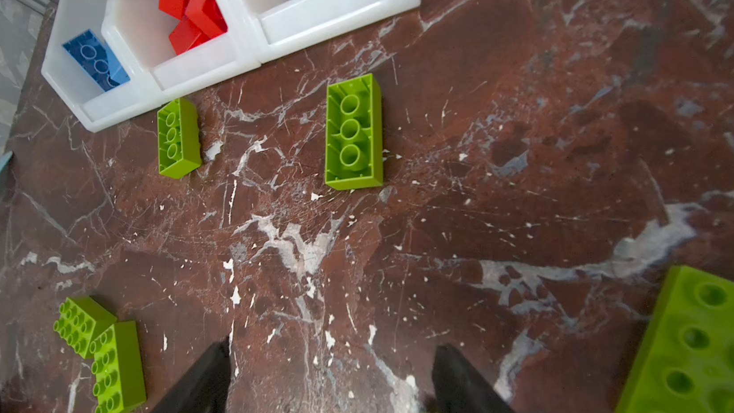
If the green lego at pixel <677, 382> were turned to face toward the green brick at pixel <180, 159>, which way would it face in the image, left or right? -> left
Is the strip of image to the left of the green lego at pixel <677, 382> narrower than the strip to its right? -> no
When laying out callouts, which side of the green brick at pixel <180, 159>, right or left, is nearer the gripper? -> right
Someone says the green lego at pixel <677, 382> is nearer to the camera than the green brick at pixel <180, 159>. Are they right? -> yes
